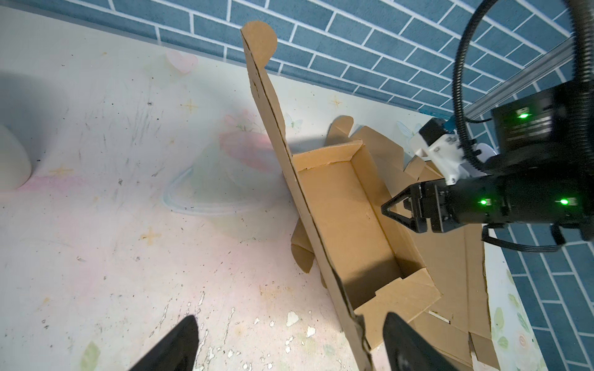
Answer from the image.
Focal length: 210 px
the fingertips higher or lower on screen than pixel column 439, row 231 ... Lower.
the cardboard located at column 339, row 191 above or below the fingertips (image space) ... Above.
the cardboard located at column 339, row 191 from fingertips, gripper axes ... Right by 4.2 in, down by 3.3 in, forward by 12.8 in.
